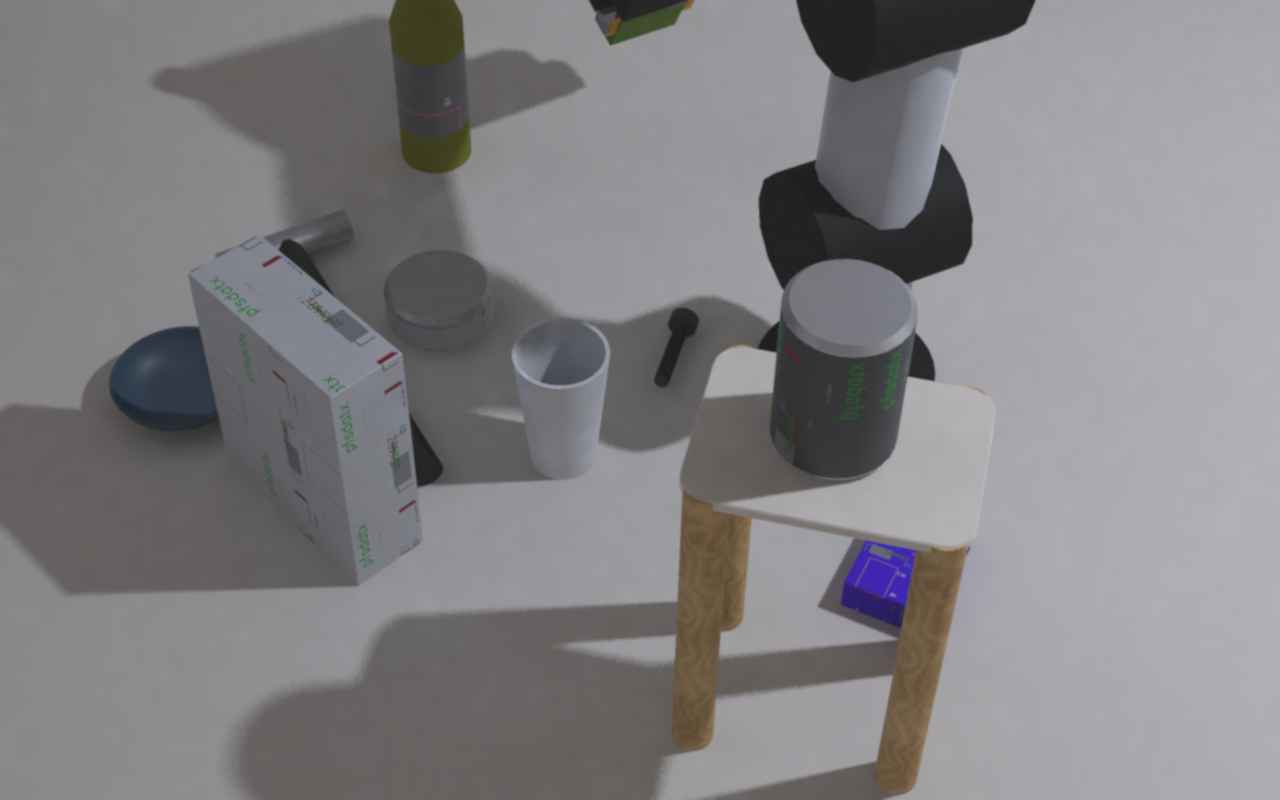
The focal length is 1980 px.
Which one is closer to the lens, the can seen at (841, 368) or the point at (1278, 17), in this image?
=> The can seen at (841, 368)
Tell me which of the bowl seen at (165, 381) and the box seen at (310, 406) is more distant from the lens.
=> The bowl
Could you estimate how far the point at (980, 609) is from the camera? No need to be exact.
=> 5 feet
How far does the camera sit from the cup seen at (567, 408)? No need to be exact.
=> 5 feet
